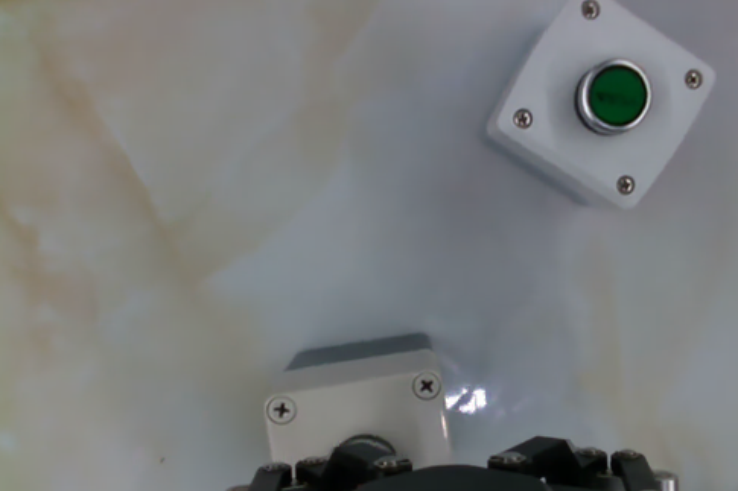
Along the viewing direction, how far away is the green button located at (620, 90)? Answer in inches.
around 11.0 inches
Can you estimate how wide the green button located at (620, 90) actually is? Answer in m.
around 0.023 metres
